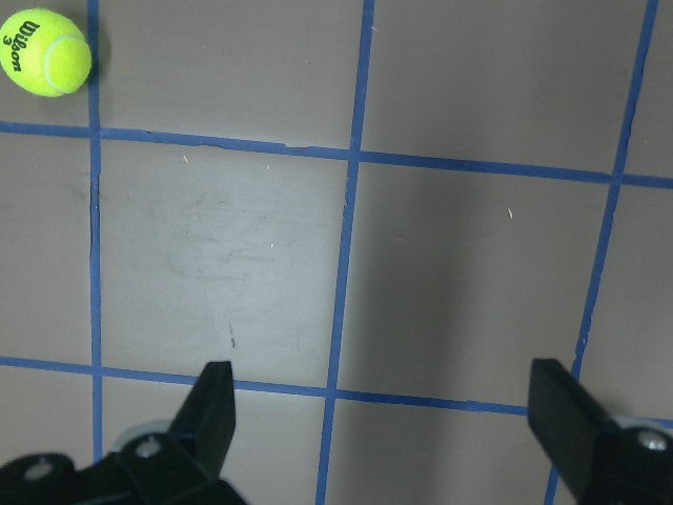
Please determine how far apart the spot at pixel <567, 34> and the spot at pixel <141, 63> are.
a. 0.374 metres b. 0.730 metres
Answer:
a
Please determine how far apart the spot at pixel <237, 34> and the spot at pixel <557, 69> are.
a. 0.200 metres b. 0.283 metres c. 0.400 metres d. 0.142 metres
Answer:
b
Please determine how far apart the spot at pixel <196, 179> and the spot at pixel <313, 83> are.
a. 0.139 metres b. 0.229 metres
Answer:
a
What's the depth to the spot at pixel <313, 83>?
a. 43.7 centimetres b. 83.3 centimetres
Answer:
a
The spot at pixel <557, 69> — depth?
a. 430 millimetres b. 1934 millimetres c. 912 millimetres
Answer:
a
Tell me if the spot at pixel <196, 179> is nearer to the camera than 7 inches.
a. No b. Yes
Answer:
a
